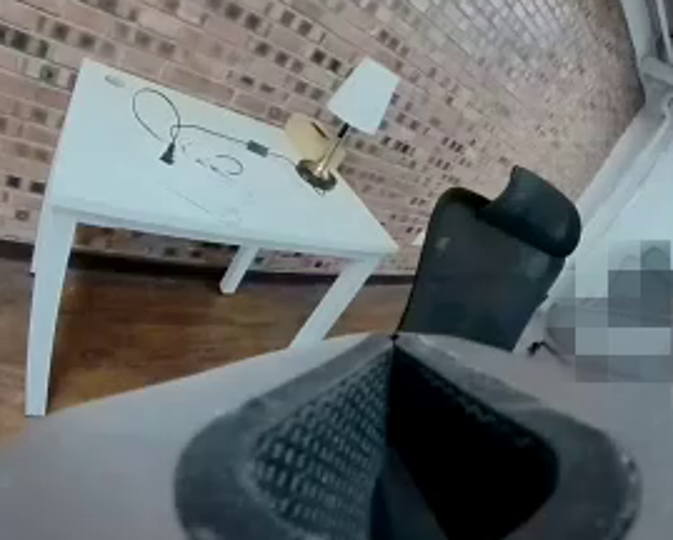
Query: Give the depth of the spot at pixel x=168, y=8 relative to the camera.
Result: 81.4 cm
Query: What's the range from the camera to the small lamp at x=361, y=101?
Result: 90.9 cm
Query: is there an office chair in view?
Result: yes
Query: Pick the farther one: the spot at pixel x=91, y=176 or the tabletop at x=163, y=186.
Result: the tabletop at x=163, y=186
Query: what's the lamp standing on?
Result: the table
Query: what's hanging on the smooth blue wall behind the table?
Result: the wall isn't smooth blue, it's brick, and nothing is hanging on it there
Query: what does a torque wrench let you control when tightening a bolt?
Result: how much torque is applied
